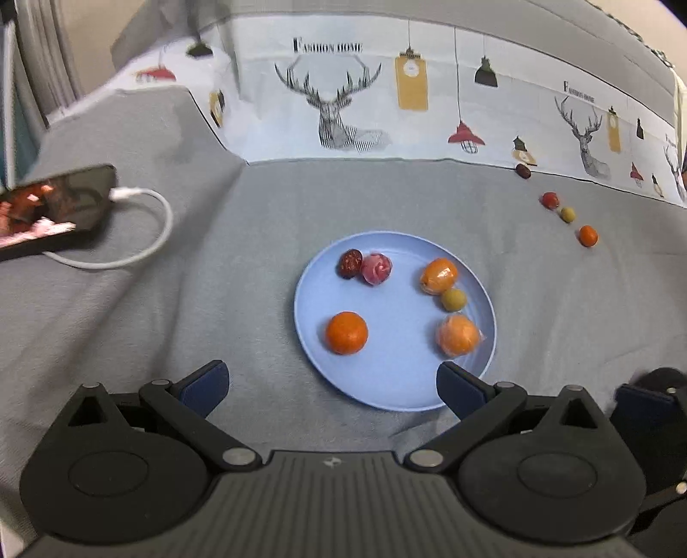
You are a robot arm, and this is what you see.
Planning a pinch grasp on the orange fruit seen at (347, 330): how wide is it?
1.5 in
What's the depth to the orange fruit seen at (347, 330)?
11.0 in
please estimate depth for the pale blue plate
11.1 in
